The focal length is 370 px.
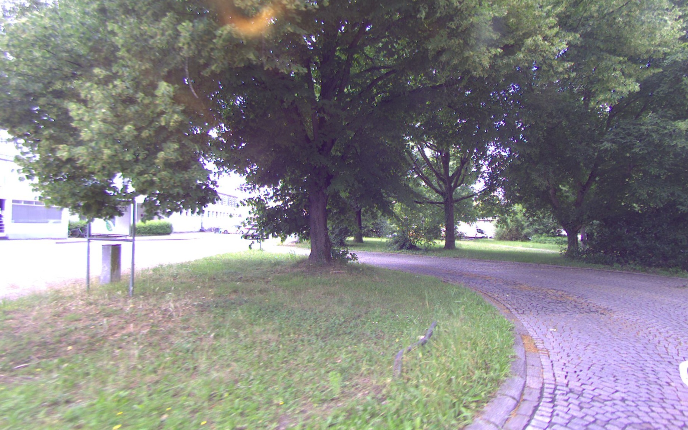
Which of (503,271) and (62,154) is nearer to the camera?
(62,154)

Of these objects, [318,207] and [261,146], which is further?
[318,207]

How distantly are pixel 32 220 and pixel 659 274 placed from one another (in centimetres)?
3471

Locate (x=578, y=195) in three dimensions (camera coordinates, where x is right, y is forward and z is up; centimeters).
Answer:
(1018, 1588, 81)

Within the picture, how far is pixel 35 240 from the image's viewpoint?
78.1ft

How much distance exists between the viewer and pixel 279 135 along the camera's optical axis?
26.5ft

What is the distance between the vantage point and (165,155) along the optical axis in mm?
4701

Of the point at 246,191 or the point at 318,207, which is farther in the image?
the point at 318,207

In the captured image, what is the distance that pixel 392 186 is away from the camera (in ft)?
32.5

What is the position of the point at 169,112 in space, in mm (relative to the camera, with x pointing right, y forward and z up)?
(-2175, 4563, 1227)

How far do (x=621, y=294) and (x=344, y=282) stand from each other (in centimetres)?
580

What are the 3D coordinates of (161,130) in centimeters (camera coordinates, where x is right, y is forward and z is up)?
(-246, 493, 110)

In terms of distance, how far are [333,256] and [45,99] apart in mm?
7545

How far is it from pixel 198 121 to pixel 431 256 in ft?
42.6

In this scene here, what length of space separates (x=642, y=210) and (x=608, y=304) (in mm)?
8053

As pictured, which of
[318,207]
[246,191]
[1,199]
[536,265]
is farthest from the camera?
[1,199]

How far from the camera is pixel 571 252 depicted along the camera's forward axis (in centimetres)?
1497

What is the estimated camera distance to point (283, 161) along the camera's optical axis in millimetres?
10207

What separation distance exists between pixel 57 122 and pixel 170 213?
194 cm

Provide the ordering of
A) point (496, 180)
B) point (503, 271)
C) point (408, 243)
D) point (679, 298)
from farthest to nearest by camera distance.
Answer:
1. point (408, 243)
2. point (496, 180)
3. point (503, 271)
4. point (679, 298)

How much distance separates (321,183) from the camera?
1050 cm

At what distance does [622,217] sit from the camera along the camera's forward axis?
13.6 m

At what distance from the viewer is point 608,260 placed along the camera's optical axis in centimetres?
1315
